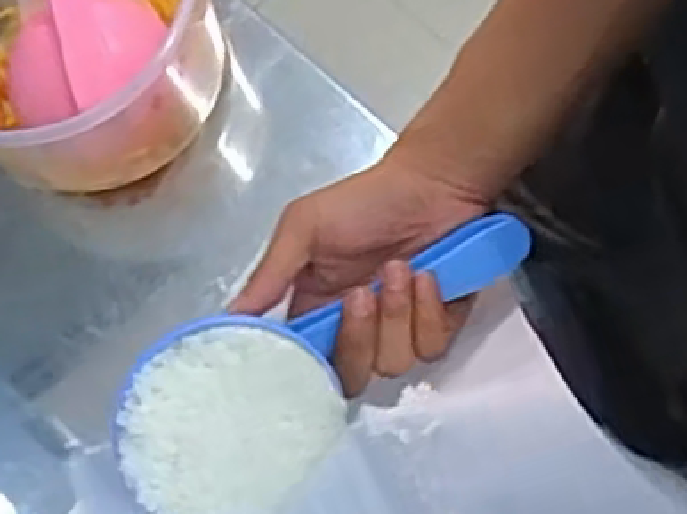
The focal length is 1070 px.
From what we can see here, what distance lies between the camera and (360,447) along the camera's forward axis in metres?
0.460

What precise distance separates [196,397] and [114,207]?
0.214m

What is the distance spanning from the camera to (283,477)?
0.467m

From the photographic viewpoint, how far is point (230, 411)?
18.04 inches

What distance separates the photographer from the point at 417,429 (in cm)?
42.7

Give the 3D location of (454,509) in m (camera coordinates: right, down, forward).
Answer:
(0.043, 0.098, 0.421)

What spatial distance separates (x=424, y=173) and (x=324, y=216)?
0.051m

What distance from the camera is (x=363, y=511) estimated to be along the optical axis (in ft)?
1.515

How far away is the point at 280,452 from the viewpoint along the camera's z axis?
1.522 feet

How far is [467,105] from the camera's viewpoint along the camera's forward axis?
488 millimetres

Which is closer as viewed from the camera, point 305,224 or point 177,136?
point 305,224

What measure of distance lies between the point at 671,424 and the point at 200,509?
23.0 cm

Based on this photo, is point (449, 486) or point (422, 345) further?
point (422, 345)

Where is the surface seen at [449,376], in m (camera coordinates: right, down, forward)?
(0.046, 0.051, 0.467)

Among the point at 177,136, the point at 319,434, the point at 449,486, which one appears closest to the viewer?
the point at 449,486

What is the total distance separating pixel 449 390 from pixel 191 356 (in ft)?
0.356

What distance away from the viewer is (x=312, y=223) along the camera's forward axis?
1.608 ft

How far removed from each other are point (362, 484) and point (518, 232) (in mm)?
133

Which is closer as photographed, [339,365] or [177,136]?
[339,365]

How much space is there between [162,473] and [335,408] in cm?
7.9

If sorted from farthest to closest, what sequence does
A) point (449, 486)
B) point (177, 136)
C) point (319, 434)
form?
point (177, 136), point (319, 434), point (449, 486)

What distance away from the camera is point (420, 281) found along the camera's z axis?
48.8 cm

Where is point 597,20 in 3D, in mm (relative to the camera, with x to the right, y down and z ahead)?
(107, -100, 445)
